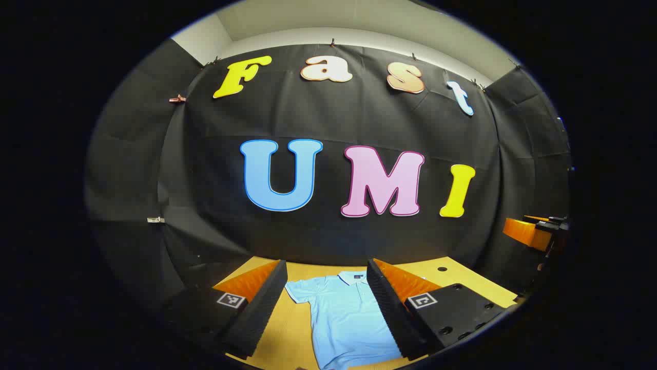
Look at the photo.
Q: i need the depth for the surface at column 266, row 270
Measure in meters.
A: 0.121 meters
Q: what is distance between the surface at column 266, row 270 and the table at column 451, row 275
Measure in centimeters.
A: 82.1 centimeters
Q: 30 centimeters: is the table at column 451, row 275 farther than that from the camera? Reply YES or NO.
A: YES
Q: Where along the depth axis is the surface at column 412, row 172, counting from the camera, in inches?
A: 25.3 inches
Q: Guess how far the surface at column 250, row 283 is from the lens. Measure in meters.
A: 0.093 meters
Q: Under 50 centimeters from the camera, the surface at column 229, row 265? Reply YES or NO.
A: NO
